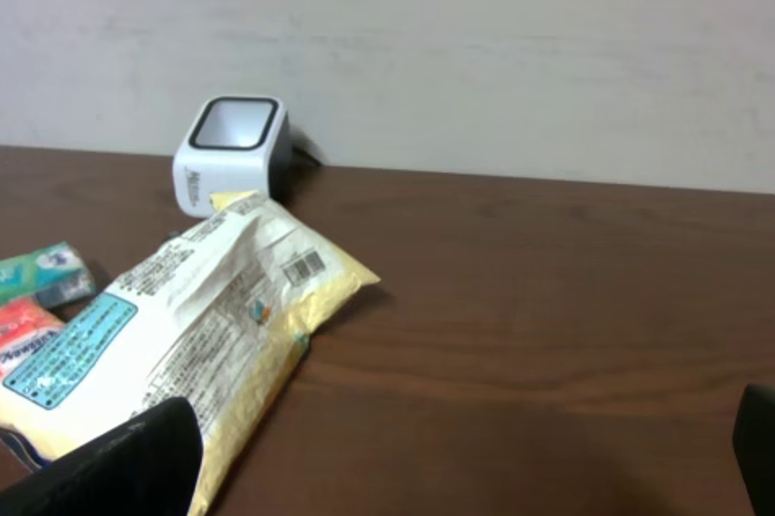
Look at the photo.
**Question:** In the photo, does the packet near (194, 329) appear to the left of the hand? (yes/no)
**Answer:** Yes

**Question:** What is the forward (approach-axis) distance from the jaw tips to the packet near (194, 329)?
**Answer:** ~15.8 cm

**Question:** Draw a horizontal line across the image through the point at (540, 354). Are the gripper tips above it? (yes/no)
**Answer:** No

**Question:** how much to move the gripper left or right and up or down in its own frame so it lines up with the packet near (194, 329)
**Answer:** 13.7 cm left; 8.1 cm down

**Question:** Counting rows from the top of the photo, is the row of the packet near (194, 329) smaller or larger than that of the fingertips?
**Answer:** Smaller

